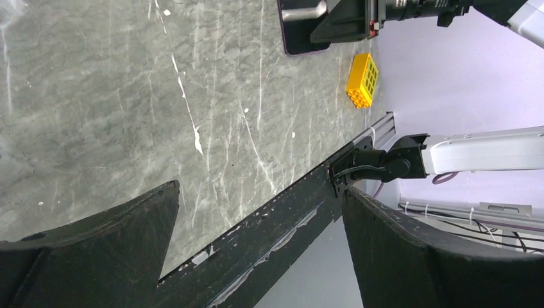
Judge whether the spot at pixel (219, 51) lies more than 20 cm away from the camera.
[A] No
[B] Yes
B
